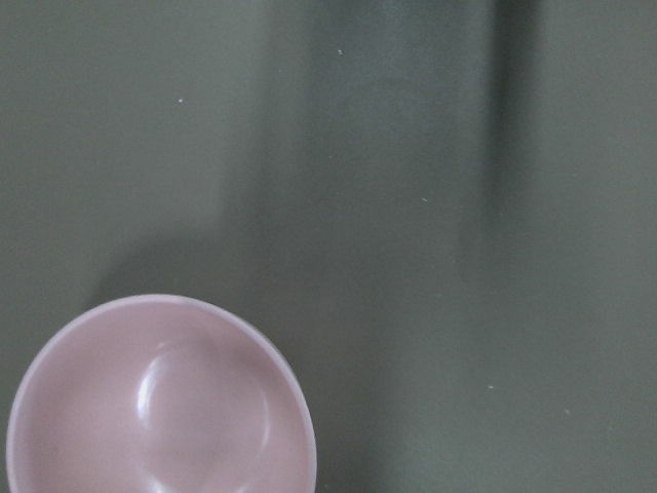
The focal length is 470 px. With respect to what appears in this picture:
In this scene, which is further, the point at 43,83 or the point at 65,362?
the point at 43,83

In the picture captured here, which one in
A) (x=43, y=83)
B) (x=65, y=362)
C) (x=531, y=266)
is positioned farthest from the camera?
(x=43, y=83)

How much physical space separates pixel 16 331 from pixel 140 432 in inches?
3.45

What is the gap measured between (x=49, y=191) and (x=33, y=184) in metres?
0.01

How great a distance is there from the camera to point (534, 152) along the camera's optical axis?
23.8 centimetres

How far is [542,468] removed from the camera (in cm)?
23.3

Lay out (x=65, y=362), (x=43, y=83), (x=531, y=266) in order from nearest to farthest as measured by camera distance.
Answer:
(x=65, y=362) < (x=531, y=266) < (x=43, y=83)

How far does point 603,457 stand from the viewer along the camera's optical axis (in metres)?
0.23

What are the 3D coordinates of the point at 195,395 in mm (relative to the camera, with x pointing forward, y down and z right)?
(244, 78, -69)

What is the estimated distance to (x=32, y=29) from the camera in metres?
0.26

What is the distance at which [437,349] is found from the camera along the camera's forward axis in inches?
9.41

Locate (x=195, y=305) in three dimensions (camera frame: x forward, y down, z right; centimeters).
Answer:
(21.2, 2.7, -6.0)

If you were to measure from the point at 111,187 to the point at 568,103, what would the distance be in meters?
0.24

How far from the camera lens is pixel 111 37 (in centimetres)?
25.6

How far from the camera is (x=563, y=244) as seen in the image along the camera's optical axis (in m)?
0.24

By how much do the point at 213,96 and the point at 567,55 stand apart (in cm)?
18.2

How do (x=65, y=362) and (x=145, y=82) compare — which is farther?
(x=145, y=82)

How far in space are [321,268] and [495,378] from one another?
10.2cm

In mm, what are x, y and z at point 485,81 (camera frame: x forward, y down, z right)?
(241, -83, 79)

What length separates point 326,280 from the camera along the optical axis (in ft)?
0.80

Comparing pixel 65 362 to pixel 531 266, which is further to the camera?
pixel 531 266

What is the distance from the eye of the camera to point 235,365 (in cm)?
24.3

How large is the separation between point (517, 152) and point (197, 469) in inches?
9.01
